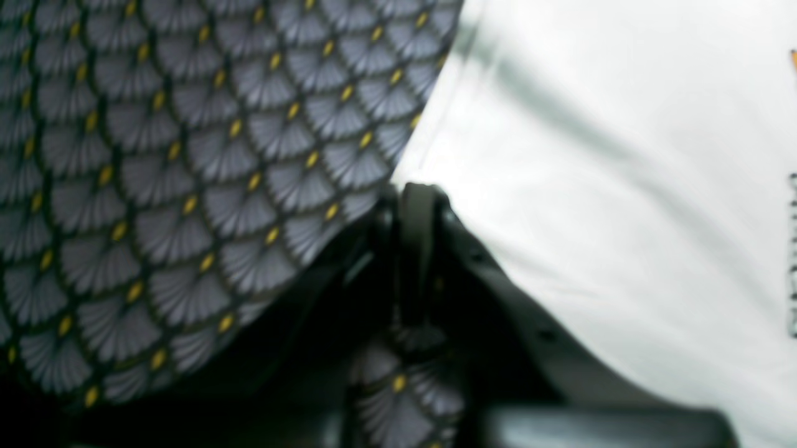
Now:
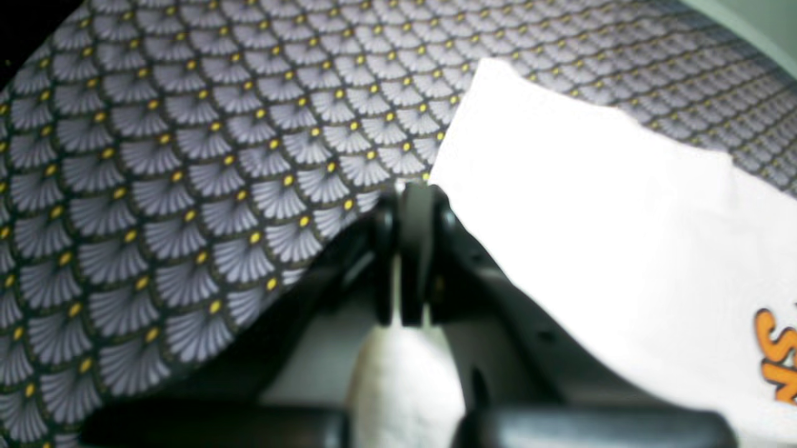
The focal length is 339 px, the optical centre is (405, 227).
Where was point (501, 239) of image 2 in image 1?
out of view
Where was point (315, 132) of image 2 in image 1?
out of view
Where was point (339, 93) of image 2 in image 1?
out of view
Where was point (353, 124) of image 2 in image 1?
out of view
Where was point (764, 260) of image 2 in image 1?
out of view
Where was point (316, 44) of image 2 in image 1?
out of view
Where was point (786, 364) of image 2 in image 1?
out of view
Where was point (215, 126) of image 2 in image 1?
out of view
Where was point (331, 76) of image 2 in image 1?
out of view
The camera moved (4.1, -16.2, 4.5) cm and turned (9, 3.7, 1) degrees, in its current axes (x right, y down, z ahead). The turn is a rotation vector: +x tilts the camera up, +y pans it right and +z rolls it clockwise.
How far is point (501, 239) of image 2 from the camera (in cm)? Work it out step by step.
Same point in image 1: out of view, so can't triangulate
Depth ≈ 22.0 cm
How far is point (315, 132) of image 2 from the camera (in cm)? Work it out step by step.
Same point in image 1: out of view, so can't triangulate
Depth ≈ 22.7 cm
